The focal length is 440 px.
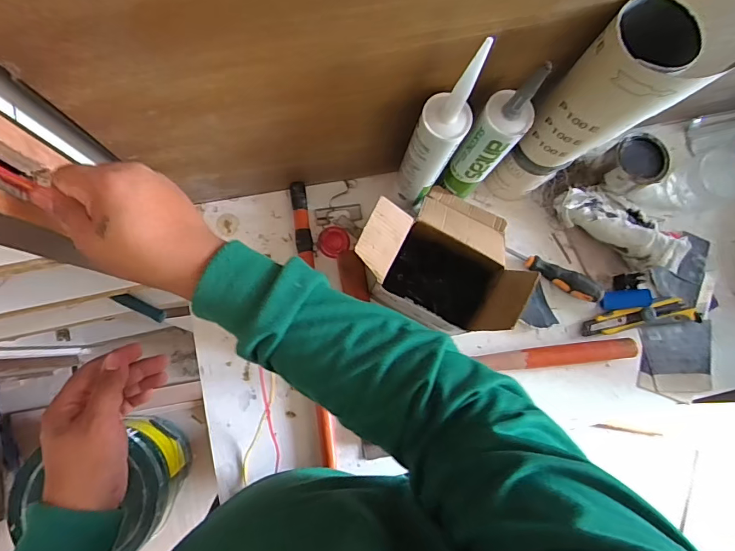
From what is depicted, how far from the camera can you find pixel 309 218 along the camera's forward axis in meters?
0.611

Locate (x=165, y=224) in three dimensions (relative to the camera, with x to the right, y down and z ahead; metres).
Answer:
(-0.143, -0.036, 0.313)

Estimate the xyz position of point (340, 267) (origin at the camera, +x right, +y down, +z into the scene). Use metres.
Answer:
(-0.037, -0.012, 0.598)

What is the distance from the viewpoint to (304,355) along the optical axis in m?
0.325

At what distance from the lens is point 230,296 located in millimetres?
313

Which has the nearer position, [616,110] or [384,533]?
[384,533]

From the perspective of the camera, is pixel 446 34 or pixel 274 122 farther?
pixel 274 122

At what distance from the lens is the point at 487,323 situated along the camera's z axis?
481 millimetres

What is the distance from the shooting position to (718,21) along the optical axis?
1.315 ft

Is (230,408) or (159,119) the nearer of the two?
(159,119)

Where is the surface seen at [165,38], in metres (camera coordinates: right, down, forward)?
(-0.136, -0.160, 0.296)

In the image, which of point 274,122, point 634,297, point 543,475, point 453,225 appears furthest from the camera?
point 634,297

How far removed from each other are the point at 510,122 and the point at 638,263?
322 mm

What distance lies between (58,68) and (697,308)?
2.553 ft

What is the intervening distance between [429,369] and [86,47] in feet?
1.033

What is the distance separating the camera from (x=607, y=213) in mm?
616

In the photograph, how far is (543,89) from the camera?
45.6 centimetres

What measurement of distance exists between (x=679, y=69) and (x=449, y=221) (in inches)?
10.16

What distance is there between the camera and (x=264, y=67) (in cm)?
34.9

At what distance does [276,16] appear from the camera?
0.298m

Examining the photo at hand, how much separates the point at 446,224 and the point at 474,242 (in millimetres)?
39

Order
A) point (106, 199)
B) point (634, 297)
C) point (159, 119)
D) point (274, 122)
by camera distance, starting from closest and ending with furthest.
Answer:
1. point (106, 199)
2. point (159, 119)
3. point (274, 122)
4. point (634, 297)

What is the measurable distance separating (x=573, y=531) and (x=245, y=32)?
363 mm
